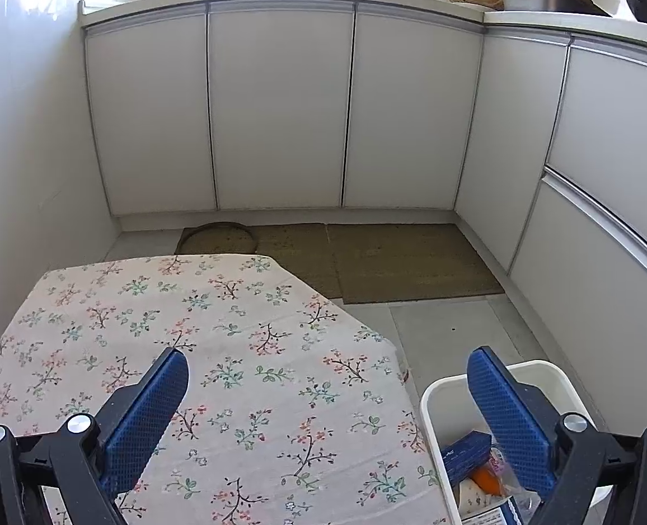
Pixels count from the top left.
Between the surface at [440, 353] and the surface at [156, 331], the distance is 60.4 cm.
The vector from the surface at [436, 404] to the surface at [134, 419] has a length of 39.7 cm.
From the lens, the surface at [156, 331] is about 41.8 cm away.
The distance between the camera and the surface at [523, 447] comes out to 6.7 cm.
From the surface at [523, 447] to the surface at [420, 137] it is 105.2 cm.
The surface at [500, 406] appears at a camera distance of 8.3 cm.
Looking through the camera, the surface at [134, 419] is about 7.2 cm away.
